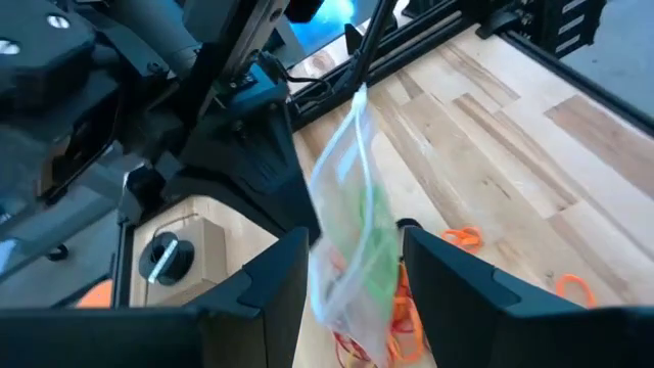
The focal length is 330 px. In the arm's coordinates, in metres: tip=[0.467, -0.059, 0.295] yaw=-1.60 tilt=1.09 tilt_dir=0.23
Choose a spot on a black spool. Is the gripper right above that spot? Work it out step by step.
Black spool: pixel (176, 267)
Spot straight below the gripper: below the picture
Gap right in the picture ≈ -0.334 m
Gap up in the picture ≈ 0.140 m
Picture right, in the arm's axes = (cos(yaw), sin(yaw)) = (cos(-1.60), sin(-1.60)) = (-0.029, -1.000)
Picture up, in the arm's axes = (-sin(yaw), cos(yaw)) = (1.000, -0.029)
Move = gap right × picture right + gap up × picture up = -0.334 × (-0.029, -1.000) + 0.140 × (1.000, -0.029) = (0.150, 0.330) m
New position = tip + move = (0.467, -0.059) + (0.150, 0.330) = (0.617, 0.271) m
Distance to move = √(0.150² + 0.330²) = 0.362 m
Lined up (within 0.02 m)? 0.362 ≥ 0.02, so no
